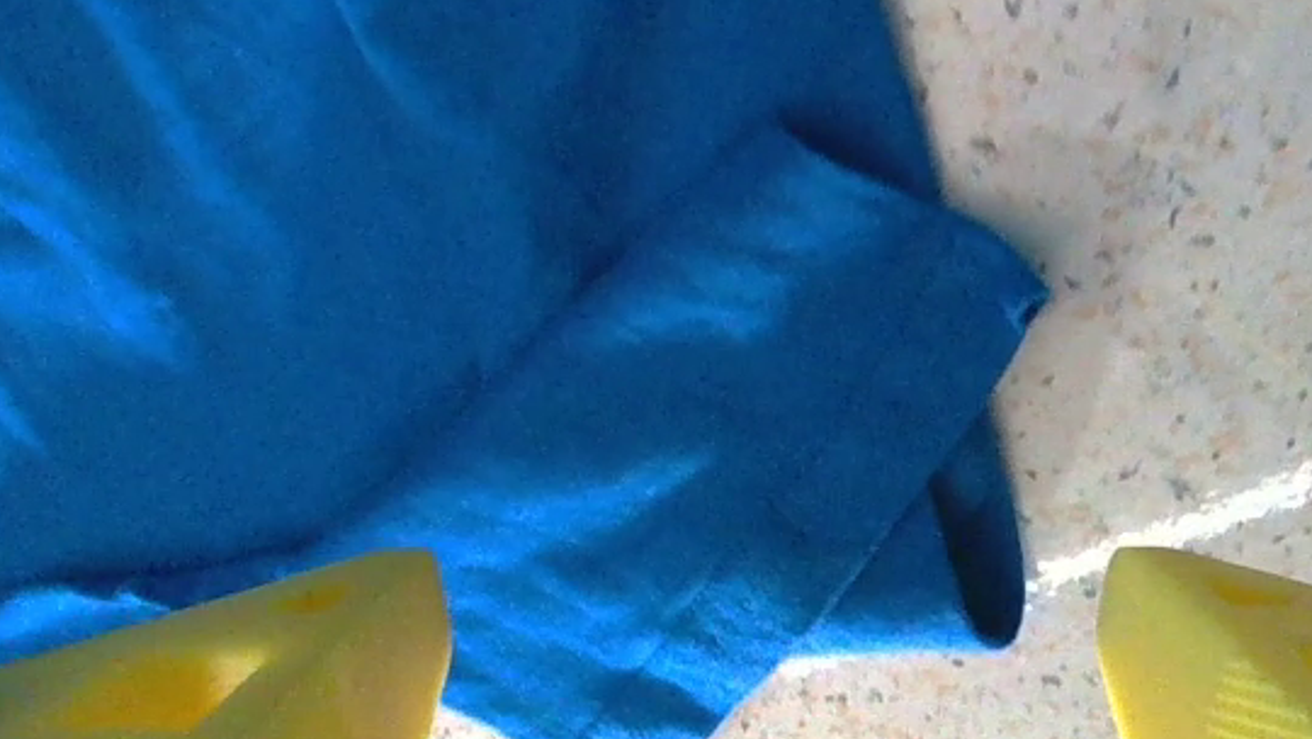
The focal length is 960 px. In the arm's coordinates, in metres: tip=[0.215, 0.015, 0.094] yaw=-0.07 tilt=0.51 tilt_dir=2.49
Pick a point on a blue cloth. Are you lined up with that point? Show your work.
Blue cloth: at (453, 164)
Where the gripper would land: (959, 368)
Error right in the image ~ -0.105 m
Error up in the image ~ 0.032 m
Image right, in the arm's axes = (cos(yaw), sin(yaw)) = (cos(-0.07), sin(-0.07)) = (0.998, -0.070)
Image up, in the arm's axes = (-sin(yaw), cos(yaw)) = (0.070, 0.998)
Move = error right * image right + error up * image up = -0.105 * (0.998, -0.070) + 0.032 * (0.070, 0.998) = (-0.103, 0.039) m
Target = tip + move = (0.215, 0.015) + (-0.103, 0.039) = (0.112, 0.054) m
Length of the move = sqrt((-0.103)**2 + 0.039**2) = 0.110 m
Lined up (within 0.02 m)? 0.110 >= 0.02, so no
